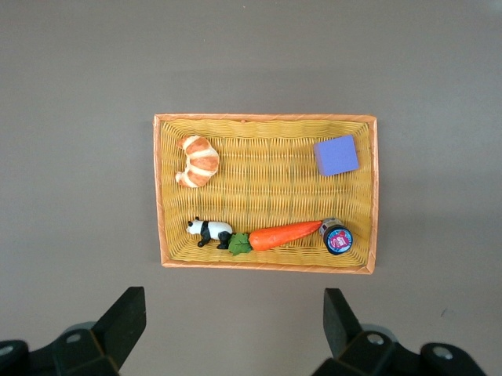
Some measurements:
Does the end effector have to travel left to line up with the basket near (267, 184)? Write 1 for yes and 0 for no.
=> 0
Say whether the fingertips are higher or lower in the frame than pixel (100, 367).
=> higher
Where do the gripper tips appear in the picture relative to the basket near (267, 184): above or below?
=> below
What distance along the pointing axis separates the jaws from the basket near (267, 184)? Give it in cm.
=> 44.4 cm
